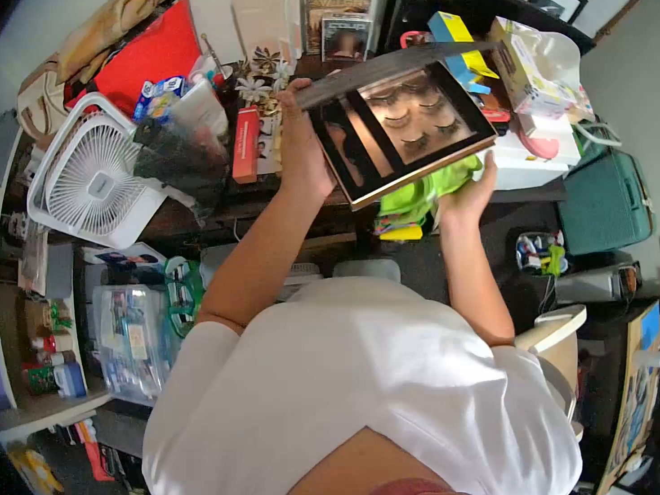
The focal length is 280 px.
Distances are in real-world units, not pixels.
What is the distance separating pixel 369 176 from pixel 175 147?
38.0cm

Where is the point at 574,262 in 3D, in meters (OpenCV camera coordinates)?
(1.546, 0.119, 1.247)

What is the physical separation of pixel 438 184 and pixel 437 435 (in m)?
0.261

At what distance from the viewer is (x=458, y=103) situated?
23.9 centimetres

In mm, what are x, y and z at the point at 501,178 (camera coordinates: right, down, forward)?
(409, -168, 558)

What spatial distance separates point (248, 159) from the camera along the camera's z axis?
0.500 m

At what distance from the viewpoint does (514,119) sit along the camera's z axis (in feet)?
1.425

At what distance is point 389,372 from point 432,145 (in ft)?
0.706

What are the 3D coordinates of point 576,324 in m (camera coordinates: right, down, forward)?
(0.820, 0.282, 0.632)

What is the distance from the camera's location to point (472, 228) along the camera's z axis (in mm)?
314

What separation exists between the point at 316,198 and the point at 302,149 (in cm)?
5.9

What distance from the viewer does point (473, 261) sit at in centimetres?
31.7

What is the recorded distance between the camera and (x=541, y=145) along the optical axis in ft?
1.303

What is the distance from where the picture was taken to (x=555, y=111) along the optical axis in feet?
1.075

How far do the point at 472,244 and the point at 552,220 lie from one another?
1.487 meters

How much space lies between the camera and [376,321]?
0.239 meters

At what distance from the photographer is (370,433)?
165 millimetres
